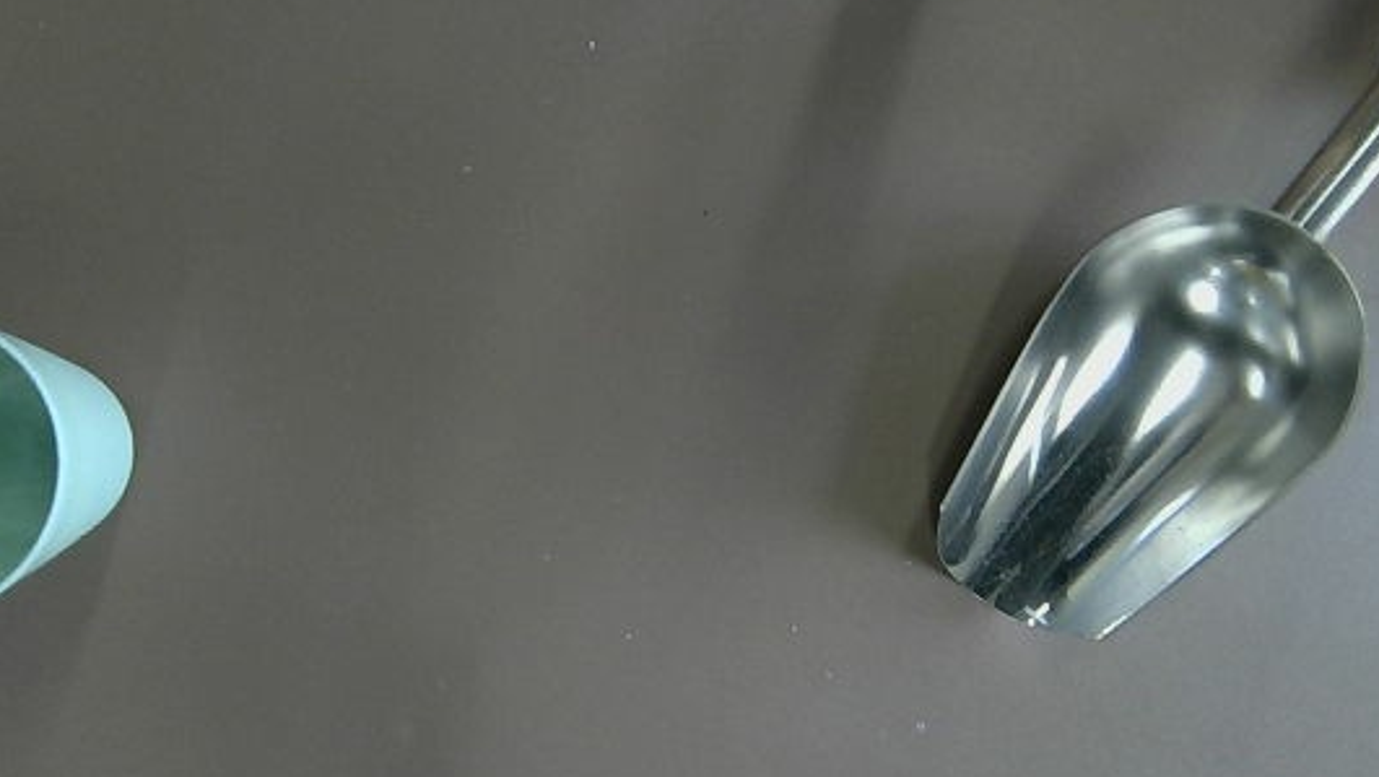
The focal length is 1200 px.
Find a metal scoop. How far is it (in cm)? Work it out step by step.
Pixel: (1185, 372)
Opposite edges: (1158, 214), (1348, 405)
Span in the image = sqrt((1348 - 1158)**2 + (405 - 214)**2) = 269 px
Actual span ~ 8.2 cm
Distance from the camera = focal length * actual span / span in the image = 1200 * 8.2 / 269 = 36.6 cm
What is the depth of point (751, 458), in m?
0.389
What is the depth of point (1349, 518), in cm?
40.8
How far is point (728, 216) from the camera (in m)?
0.389
